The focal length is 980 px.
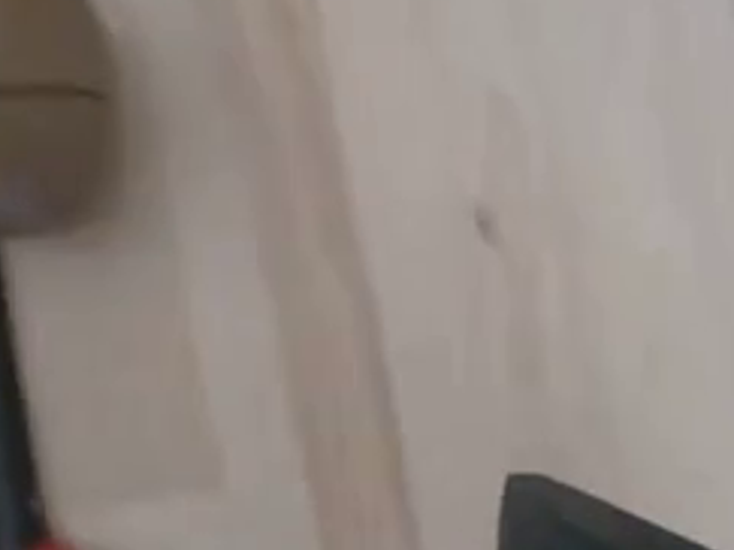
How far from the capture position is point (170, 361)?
256 millimetres

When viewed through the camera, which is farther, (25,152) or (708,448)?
(708,448)

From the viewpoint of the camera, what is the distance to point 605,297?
251 mm

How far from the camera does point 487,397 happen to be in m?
0.25

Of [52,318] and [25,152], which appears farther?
[52,318]

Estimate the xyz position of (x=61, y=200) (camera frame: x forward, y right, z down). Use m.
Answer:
(0.227, -0.072, -0.018)

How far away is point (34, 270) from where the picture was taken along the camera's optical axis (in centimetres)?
26.0

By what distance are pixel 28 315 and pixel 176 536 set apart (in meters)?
0.07

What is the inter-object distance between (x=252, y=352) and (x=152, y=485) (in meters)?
0.04

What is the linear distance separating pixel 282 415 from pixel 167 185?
0.07 meters

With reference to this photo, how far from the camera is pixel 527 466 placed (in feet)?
0.81

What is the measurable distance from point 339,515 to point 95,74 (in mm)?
125

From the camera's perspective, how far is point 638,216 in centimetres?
25.3

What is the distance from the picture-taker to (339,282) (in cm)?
25.5

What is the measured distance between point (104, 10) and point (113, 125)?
1.25 inches

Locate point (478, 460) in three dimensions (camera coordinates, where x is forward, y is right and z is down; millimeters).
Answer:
(249, 26, 46)

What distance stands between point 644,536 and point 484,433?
15.7cm

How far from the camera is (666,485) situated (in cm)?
24.6

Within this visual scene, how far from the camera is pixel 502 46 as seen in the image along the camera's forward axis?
0.26 metres

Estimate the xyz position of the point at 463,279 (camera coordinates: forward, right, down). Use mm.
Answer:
(254, 22, 2)
